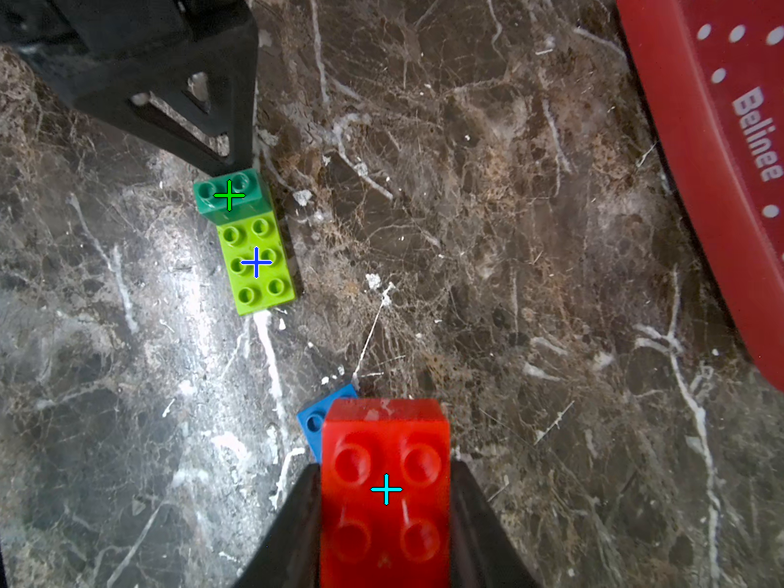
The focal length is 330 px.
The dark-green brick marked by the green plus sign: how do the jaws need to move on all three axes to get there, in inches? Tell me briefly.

3.1in left, 2.1in up and 4.1in forward in the hand's frame.

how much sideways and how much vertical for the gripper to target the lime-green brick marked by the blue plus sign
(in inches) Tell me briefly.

You'd go 2.8in left and 0.9in up.

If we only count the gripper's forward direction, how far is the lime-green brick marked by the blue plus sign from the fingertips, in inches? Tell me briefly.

Approx. 4.1in.

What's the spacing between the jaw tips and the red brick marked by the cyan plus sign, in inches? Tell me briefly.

0.7in in a straight line.

